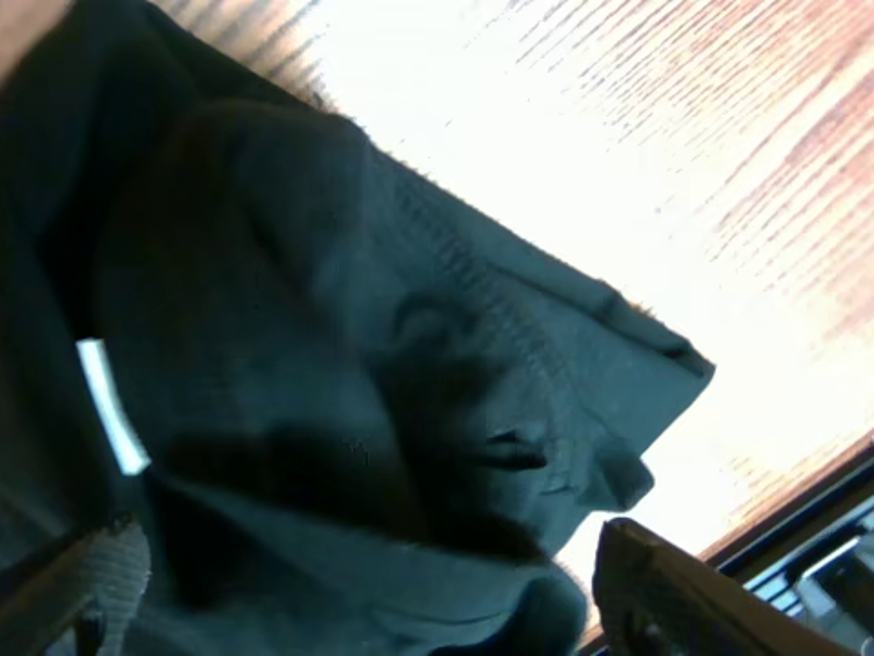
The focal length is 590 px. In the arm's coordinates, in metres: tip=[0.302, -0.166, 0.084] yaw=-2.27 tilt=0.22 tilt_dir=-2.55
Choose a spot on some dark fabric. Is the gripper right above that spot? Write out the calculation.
Dark fabric: pixel (403, 394)
Spot straight below the gripper: (345, 460)
Error right in the picture ≈ 0.022 m
Error up in the picture ≈ -0.017 m (measured in the arm's xy plane; from this camera angle, the point appears above the landing spot)
Picture right, in the arm's axes = (cos(yaw), sin(yaw)) = (cos(-2.27), sin(-2.27)) = (-0.644, -0.765)
Picture up, in the arm's axes = (-sin(yaw), cos(yaw)) = (0.765, -0.644)
Move = error right × picture right + error up × picture up = 0.022 × (-0.644, -0.765) + (-0.017) × (0.765, -0.644) = (-0.027, -0.006) m
Goal = tip + move = (0.302, -0.166) + (-0.027, -0.006) = (0.275, -0.172) m
Length of the move = √((-0.027)² + (-0.006)²) = 0.028 m
Lined up (within 0.02 m)? 0.028 ≥ 0.02, so no
